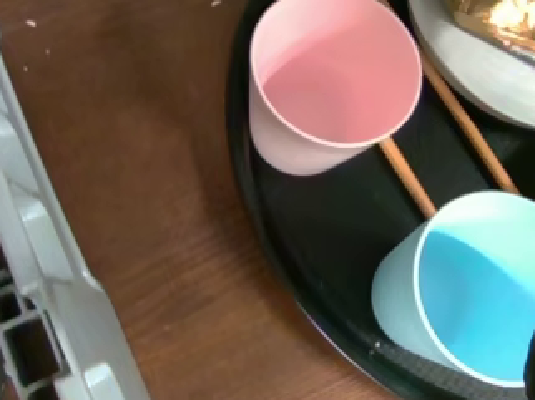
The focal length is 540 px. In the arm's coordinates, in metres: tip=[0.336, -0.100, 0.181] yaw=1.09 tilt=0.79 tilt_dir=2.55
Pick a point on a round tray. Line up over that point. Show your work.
Round tray: at (331, 218)
Where the gripper would land: (220, 350)
Gap right in the image ≈ 0.058 m
Gap up in the image ≈ 0.071 m
Image right, in the arm's axes = (cos(yaw), sin(yaw)) = (cos(1.09), sin(1.09)) = (0.462, 0.887)
Image up, in the arm's axes = (-sin(yaw), cos(yaw)) = (-0.887, 0.462)
Move = gap right × image right + gap up × image up = 0.058 × (0.462, 0.887) + 0.071 × (-0.887, 0.462) = (-0.036, 0.084) m
New position = tip + move = (0.336, -0.100) + (-0.036, 0.084) = (0.300, -0.016) m
Length of the move = √((-0.036)² + 0.084²) = 0.091 m
Already lined up (within 0.02 m)? 0.091 ≥ 0.02, so no
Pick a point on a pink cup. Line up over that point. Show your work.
Pink cup: at (336, 72)
Where the gripper would land: (220, 350)
Gap right in the image ≈ 0.052 m
Gap up in the image ≈ 0.138 m
Image right, in the arm's axes = (cos(yaw), sin(yaw)) = (cos(1.09), sin(1.09)) = (0.462, 0.887)
Image up, in the arm's axes = (-sin(yaw), cos(yaw)) = (-0.887, 0.462)
Move = gap right × image right + gap up × image up = 0.052 × (0.462, 0.887) + 0.138 × (-0.887, 0.462) = (-0.098, 0.110) m
New position = tip + move = (0.336, -0.100) + (-0.098, 0.110) = (0.238, 0.010) m
Length of the move = √((-0.098)² + 0.110²) = 0.147 m
Already lined up (within 0.02 m)? 0.147 ≥ 0.02, so no
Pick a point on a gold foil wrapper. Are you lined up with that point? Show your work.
Gold foil wrapper: at (512, 14)
Where the gripper would land: (220, 350)
Gap right in the image ≈ 0.167 m
Gap up in the image ≈ 0.195 m
Image right, in the arm's axes = (cos(yaw), sin(yaw)) = (cos(1.09), sin(1.09)) = (0.462, 0.887)
Image up, in the arm's axes = (-sin(yaw), cos(yaw)) = (-0.887, 0.462)
Move = gap right × image right + gap up × image up = 0.167 × (0.462, 0.887) + 0.195 × (-0.887, 0.462) = (-0.096, 0.238) m
New position = tip + move = (0.336, -0.100) + (-0.096, 0.238) = (0.240, 0.138) m
Length of the move = √((-0.096)² + 0.238²) = 0.257 m
Lined up (within 0.02 m)? 0.257 ≥ 0.02, so no
